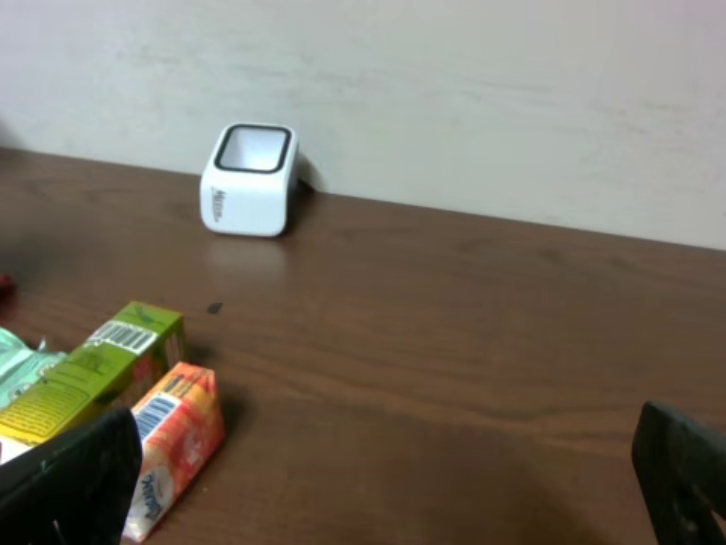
[request] After exchanging the two side halves of this picture, would the right half contain the white scanner?
[reply] Yes.
[request] Should the operator aim the camera further right or left to frame the orange carton at pixel (177, 411) in the middle?
[reply] Left.
